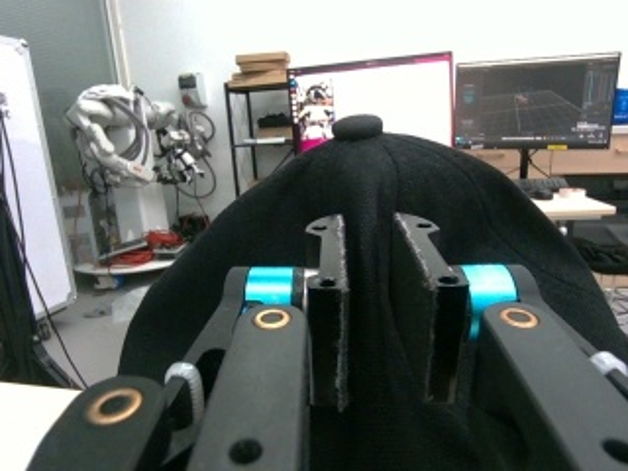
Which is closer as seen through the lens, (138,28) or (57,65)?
(57,65)

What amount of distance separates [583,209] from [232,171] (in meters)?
2.500

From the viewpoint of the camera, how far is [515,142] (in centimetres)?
157.5

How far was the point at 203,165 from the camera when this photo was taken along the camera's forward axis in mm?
3274

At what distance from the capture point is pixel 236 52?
9.868 ft

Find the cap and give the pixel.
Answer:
(379, 167)

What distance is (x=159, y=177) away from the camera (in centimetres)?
276.9

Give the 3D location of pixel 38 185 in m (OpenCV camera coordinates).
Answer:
(-1.268, -0.231, 1.980)

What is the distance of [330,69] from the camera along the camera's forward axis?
1630 mm

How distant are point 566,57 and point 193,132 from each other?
2.392m

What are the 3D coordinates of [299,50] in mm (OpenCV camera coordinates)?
(-98, -1248, 2864)

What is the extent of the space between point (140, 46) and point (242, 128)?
1018 millimetres

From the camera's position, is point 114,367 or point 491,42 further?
point 491,42

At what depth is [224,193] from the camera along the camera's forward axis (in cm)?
331.8

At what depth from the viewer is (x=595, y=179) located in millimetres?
2140

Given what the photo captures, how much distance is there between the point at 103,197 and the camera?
9.230ft

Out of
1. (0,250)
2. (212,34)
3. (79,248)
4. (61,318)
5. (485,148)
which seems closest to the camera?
(0,250)

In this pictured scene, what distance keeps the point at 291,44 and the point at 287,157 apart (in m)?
0.810
